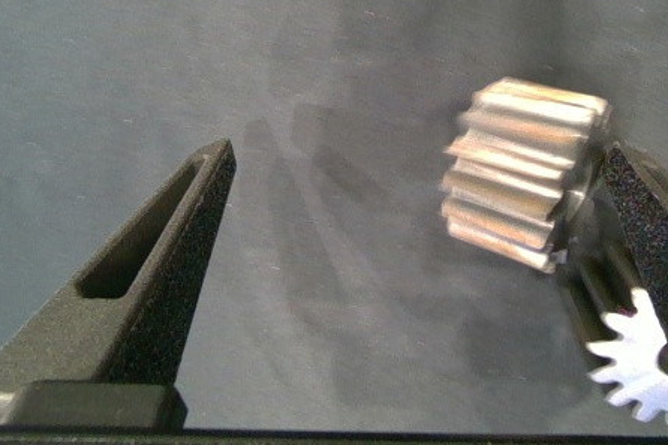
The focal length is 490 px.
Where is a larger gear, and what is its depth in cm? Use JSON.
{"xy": [640, 373], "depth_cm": 12.6}
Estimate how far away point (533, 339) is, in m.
0.166
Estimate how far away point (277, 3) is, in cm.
13.8
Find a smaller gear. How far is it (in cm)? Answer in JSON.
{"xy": [521, 176], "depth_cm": 12.3}
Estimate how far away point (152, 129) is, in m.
0.156
